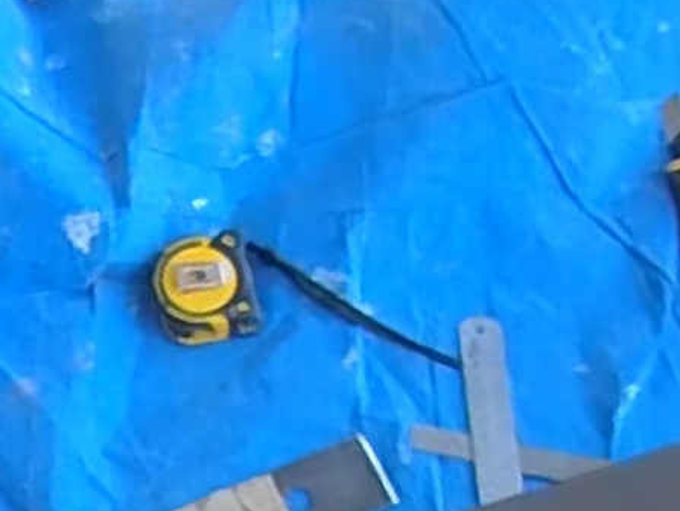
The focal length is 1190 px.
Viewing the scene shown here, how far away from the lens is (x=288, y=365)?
76.6 centimetres

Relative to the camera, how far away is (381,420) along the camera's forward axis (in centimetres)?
75.5

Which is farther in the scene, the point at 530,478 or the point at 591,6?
the point at 591,6

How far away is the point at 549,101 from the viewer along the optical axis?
0.858 m

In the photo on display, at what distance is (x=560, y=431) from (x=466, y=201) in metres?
0.172

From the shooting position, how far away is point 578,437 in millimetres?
757

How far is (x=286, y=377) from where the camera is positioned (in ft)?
2.501

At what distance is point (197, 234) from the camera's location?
30.74 inches

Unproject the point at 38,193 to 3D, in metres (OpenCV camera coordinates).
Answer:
(-0.190, -0.039, 0.740)

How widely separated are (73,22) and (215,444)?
331 millimetres

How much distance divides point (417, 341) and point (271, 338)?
0.317ft

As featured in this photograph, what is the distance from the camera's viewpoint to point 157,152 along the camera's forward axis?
78.6 centimetres

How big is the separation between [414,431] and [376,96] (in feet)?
0.786

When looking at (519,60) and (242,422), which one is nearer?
(242,422)

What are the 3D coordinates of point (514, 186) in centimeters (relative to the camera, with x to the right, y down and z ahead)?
(12.0, -4.7, 83.8)

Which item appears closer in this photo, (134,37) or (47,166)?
(47,166)

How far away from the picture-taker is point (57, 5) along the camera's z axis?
875mm

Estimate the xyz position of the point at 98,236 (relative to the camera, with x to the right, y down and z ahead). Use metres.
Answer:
(-0.154, -0.012, 0.749)

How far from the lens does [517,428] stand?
30.06 inches

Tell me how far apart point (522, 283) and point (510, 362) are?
0.196 feet

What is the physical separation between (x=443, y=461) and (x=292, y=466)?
96mm
